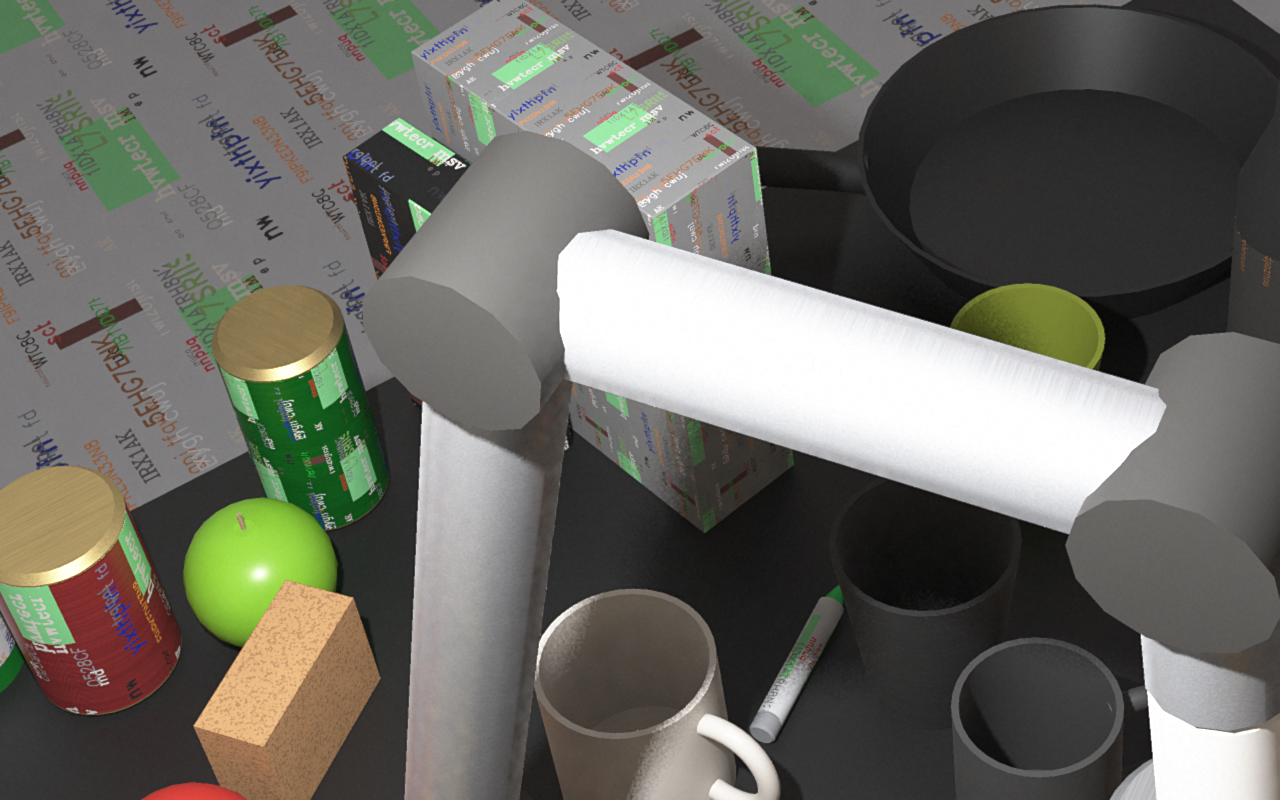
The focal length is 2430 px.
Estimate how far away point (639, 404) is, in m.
1.203
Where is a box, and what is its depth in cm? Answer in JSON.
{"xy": [289, 696], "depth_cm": 111.2}
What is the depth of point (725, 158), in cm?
109.4
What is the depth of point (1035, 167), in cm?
138.1
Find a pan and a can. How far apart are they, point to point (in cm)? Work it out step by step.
Pan: at (1059, 154), depth ≈ 138.5 cm
Can: at (83, 591), depth ≈ 113.4 cm
Difference across the image ≈ 54.8 cm
Depth difference = 138.5 − 113.4 = 25.1 cm
Total distance = √(difference across the image² + depth difference²) = √(54.8² + 25.1²) = 60.3 cm
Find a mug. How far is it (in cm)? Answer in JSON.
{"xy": [1040, 724], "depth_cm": 108.2}
